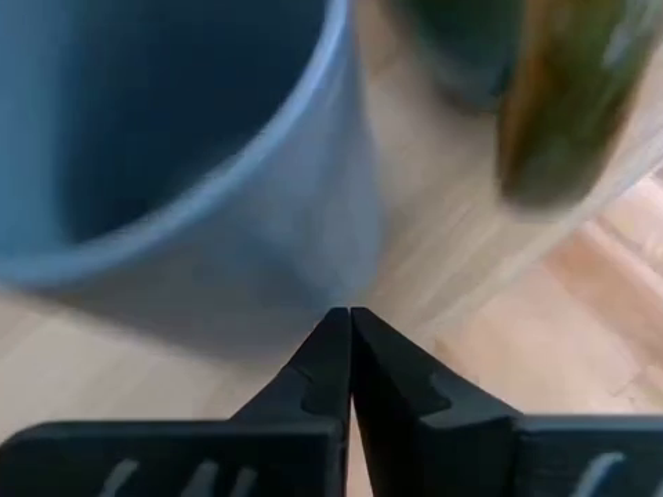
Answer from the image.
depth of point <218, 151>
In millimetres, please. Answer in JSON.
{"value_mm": 151}
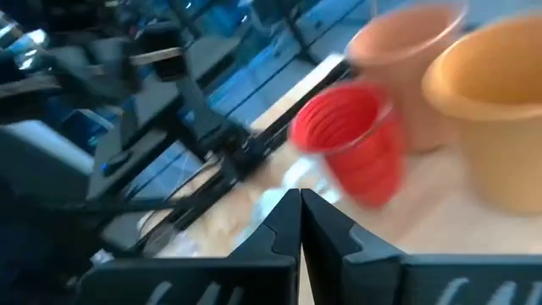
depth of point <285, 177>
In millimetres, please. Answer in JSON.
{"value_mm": 585}
